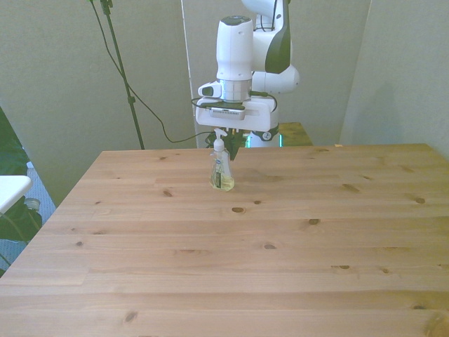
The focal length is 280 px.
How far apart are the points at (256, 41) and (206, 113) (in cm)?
21.0
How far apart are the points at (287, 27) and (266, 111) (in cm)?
22.5
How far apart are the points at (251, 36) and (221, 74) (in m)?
0.103
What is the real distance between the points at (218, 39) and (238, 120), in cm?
19.1
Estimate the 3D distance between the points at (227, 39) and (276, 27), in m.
0.180
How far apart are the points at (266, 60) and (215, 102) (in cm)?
16.1
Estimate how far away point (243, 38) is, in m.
0.593
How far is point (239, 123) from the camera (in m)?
0.701
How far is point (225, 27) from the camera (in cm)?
59.1
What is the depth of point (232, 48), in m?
0.599
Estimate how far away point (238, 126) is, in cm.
70.5
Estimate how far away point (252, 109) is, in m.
0.676
